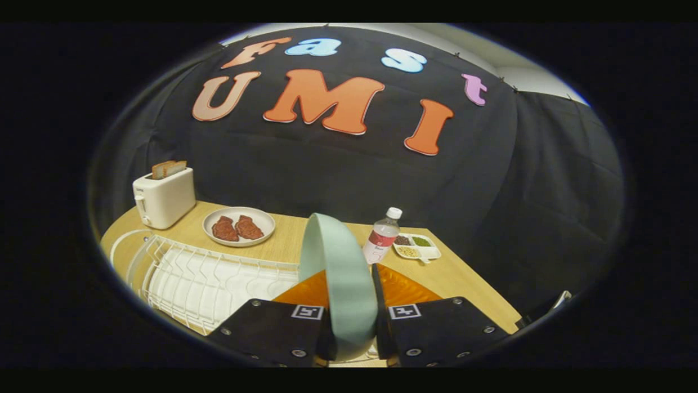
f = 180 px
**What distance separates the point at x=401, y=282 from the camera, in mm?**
Approximately 101 mm.

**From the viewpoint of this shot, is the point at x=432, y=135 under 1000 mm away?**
yes

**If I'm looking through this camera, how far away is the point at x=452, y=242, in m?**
Looks like 0.799 m.

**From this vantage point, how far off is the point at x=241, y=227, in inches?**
It's about 16.7 in away.

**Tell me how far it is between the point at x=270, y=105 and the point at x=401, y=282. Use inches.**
~24.3 in

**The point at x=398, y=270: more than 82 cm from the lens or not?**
no

